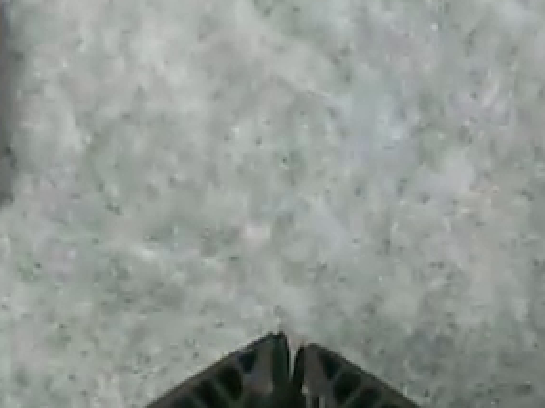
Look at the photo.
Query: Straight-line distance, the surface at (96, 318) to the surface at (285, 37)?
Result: 2.1 inches
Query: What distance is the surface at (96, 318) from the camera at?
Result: 5.2 inches
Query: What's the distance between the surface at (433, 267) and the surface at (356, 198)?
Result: 0.6 inches
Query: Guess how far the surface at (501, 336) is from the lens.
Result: 5.2 inches
